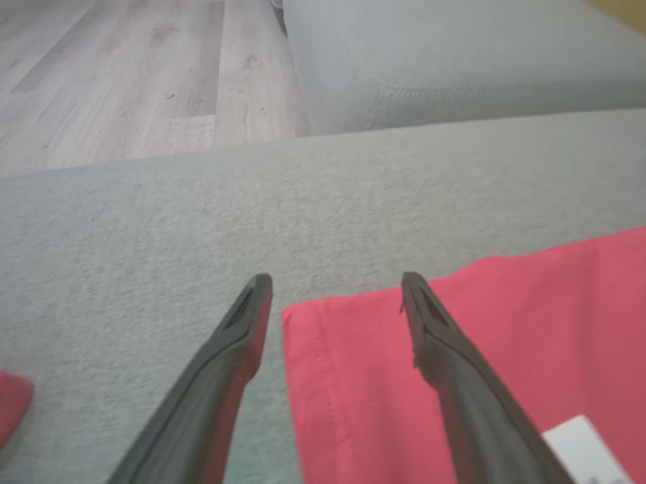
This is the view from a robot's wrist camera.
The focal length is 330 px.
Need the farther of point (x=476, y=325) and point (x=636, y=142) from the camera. Point (x=636, y=142).
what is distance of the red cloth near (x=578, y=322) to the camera 13.8 cm.
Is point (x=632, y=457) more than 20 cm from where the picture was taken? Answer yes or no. No.
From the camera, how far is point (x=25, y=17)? 169.1 cm.
